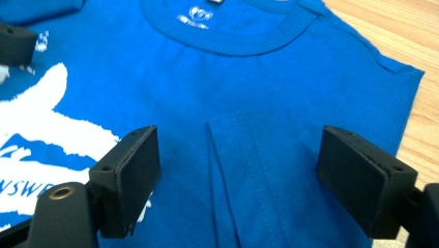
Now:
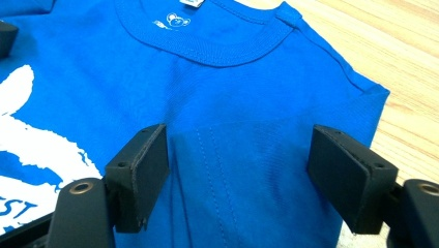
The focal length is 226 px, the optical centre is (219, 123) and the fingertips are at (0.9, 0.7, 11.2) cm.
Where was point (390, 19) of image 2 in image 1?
[404, 18]
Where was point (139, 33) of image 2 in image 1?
[164, 28]
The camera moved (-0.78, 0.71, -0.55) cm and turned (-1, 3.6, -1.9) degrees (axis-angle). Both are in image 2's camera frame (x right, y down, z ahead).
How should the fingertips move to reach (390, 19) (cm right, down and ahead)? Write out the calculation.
Same point in image 1: (404, 18)
Lens distortion: small
With the camera's turn undone = (404, 18) rotated by (1, -3.6, 1.9) degrees = (386, 24)
Shift in y = 24 - 19 = 5 px, too small to triangulate
Depth by eye ≈ 16.3 cm
Right of the camera ≈ 12.5 cm
Down from the camera ≈ -7.7 cm
From the fingertips = (right, down, depth) - fingertips = (12.5, -7.7, 16.3) - (0.9, 0.7, 11.2) = (11.6, -8.4, 5.1) cm
Would closing now pinch that exact spot? no
